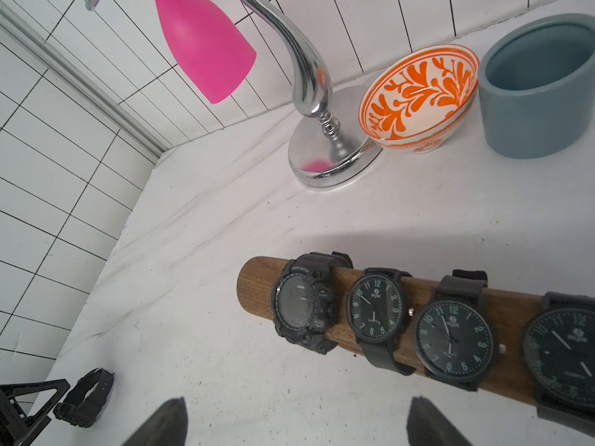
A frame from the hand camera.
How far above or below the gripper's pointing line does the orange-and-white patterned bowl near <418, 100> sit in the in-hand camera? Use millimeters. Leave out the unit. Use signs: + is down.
-76

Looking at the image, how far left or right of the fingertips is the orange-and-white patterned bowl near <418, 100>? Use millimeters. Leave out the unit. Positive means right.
+137

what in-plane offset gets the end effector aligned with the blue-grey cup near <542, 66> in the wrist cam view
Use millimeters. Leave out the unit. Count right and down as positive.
[+201, -102]

